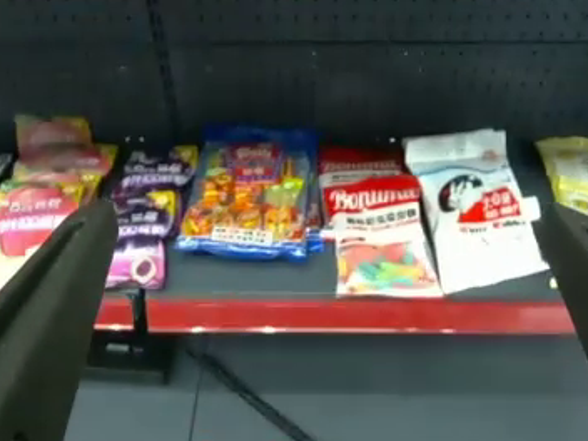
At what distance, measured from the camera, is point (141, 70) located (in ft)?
2.455

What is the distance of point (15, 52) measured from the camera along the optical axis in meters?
0.734

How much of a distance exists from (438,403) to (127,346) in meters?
0.554

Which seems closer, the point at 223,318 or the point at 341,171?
the point at 223,318

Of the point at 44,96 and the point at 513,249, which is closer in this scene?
the point at 513,249

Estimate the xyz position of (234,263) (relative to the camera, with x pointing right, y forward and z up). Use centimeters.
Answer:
(-7.3, 65.8, -5.2)

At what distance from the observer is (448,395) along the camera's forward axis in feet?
3.087

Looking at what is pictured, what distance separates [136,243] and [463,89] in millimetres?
485

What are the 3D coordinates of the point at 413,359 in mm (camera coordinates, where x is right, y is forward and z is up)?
(215, 988, -255)

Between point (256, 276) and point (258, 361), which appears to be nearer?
point (256, 276)

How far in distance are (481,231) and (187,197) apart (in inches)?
14.86

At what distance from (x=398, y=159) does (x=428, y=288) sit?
21.8cm

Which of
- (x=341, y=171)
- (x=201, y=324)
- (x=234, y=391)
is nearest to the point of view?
(x=201, y=324)

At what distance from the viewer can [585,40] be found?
2.338 ft

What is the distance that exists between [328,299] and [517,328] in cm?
22.9

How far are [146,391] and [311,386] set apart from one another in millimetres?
288

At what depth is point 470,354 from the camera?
0.994m

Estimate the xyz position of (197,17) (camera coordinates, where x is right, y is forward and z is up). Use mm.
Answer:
(-122, 694, 253)

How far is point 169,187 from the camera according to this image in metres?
0.737

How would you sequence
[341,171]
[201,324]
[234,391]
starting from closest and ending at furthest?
[201,324]
[341,171]
[234,391]

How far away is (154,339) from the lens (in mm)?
974

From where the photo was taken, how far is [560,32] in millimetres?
706

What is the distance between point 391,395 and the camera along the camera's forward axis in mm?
940
